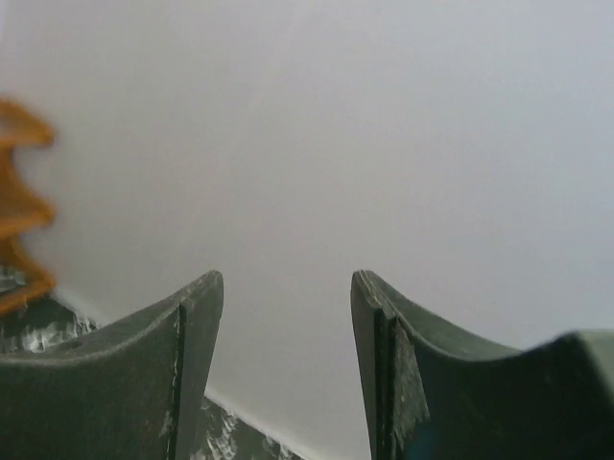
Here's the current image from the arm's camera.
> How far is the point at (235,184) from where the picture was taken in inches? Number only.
23.1
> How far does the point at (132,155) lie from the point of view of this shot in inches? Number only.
23.9
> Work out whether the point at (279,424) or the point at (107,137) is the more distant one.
point at (279,424)
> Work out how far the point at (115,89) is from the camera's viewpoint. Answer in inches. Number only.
22.6
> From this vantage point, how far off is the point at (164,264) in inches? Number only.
26.3
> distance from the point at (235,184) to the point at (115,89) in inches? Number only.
9.2
